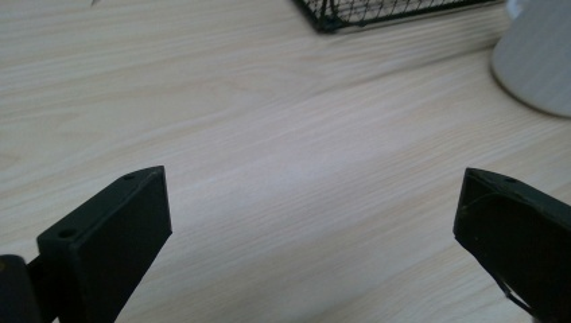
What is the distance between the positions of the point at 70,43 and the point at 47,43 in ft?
0.049

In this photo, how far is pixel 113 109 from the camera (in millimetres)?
174

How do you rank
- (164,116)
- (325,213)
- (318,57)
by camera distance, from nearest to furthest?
(325,213)
(164,116)
(318,57)

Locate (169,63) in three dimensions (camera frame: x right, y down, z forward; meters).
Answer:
(-0.079, -0.067, 0.198)

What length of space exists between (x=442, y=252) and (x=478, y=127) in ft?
0.305

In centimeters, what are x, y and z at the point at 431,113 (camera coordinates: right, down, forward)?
(9.4, -3.1, 18.7)

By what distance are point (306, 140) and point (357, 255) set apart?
69mm

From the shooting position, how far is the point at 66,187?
144 millimetres

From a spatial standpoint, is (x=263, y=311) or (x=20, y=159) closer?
(x=263, y=311)

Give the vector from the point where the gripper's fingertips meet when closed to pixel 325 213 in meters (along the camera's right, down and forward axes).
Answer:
(0.010, 0.018, 0.031)

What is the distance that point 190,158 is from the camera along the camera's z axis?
15.8 cm

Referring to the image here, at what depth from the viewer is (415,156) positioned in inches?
6.57

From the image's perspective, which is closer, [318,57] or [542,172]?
[542,172]

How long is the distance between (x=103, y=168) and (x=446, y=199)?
0.592 ft

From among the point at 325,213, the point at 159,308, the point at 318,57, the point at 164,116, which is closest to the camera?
the point at 159,308

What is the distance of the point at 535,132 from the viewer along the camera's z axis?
184 mm

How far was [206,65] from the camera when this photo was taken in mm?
199

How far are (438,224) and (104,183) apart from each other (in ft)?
0.553

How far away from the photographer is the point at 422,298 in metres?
0.125

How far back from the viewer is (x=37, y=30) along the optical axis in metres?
0.210

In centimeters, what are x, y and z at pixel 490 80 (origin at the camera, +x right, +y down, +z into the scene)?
(14.9, -5.9, 21.0)

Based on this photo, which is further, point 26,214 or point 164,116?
point 164,116

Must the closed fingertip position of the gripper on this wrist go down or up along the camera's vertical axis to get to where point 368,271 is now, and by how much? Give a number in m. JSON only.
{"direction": "down", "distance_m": 0.041}

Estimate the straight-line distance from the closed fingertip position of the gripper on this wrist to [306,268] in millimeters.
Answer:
43

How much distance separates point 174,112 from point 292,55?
0.093m

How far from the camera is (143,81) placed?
187mm

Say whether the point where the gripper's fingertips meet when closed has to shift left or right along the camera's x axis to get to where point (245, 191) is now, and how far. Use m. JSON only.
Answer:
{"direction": "left", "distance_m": 0.030}
